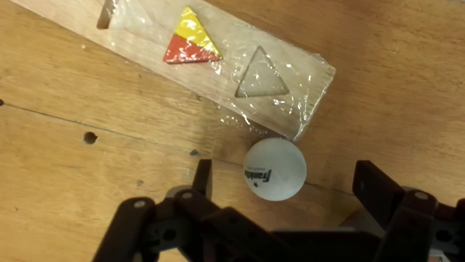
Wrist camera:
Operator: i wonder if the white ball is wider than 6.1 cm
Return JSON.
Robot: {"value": false}
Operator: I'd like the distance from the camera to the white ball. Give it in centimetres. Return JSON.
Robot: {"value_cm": 15.5}
